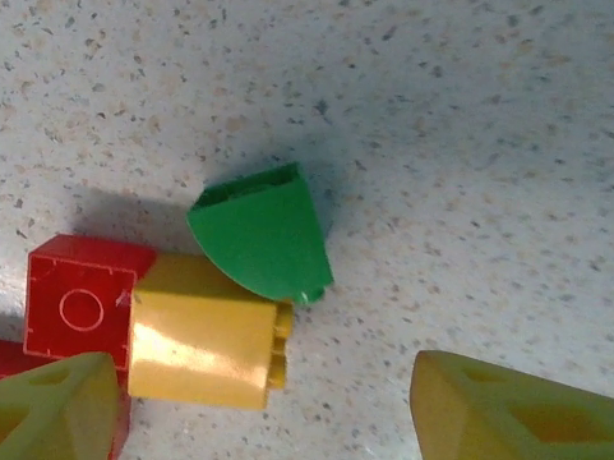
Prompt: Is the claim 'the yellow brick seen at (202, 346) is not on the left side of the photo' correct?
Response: no

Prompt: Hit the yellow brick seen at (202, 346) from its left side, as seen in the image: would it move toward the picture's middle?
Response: yes

